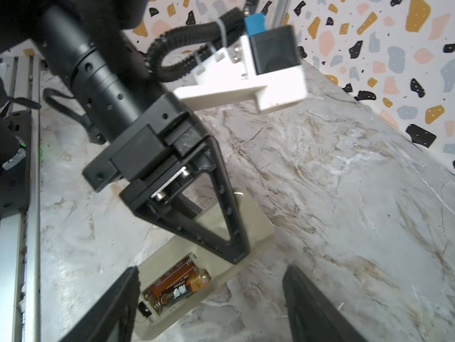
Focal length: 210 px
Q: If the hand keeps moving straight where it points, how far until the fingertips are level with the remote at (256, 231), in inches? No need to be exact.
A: 2
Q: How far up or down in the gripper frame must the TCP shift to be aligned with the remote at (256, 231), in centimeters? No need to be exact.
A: 2 down
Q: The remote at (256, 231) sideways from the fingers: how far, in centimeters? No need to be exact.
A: 3 to the right
